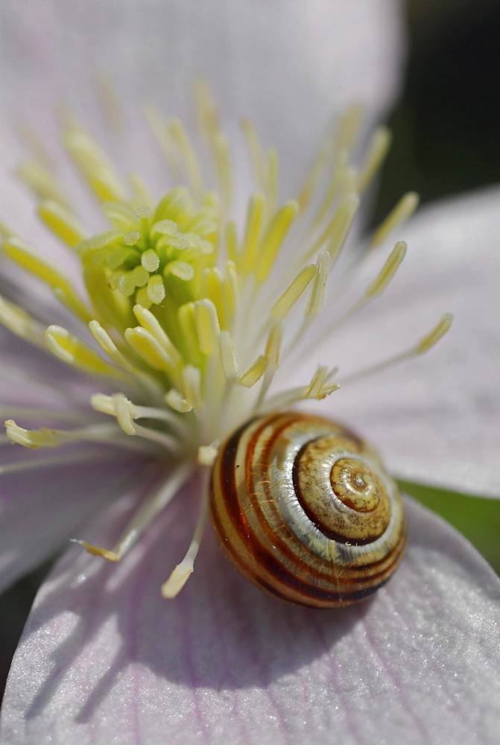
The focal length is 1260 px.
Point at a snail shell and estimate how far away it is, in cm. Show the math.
Location: (307, 510)
Edges: (229, 437), (383, 583)
Size in the image = √((383 - 229)² + (583 - 437)²) = 212 px
True size ≈ 1.3 cm
Depth = focal length × true size / size in the image = 1260 × 1.3 / 212 = 7.7 cm
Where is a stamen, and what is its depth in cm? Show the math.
Location: (369, 290)
Edges: (308, 351), (405, 243)
Size in the image = √((405 - 308)² + (351 - 243)²) = 145 px
True size ≈ 1.0 cm
Depth = focal length × true size / size in the image = 1260 × 1.0 / 145 = 8.7 cm
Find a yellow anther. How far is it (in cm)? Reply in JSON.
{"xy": [252, 232], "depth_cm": 9.3}
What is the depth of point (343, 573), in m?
0.08
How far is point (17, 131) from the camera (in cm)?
11.1
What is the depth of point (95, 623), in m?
0.09
